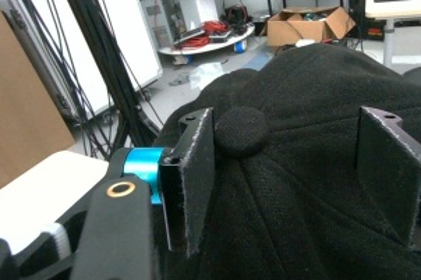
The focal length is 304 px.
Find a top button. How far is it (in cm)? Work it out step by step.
Position in the image: (239, 131)
Edge pixels: (236, 106), (247, 156)
Span in the image = √((247 - 236)² + (156 - 106)²) = 51 px
Physical span ≈ 1.7 cm
Depth = focal length × physical span / span in the image = 304 × 1.7 / 51 = 10.1 cm
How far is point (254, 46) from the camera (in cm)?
290.6
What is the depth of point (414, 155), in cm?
6.8
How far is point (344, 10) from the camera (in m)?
2.585
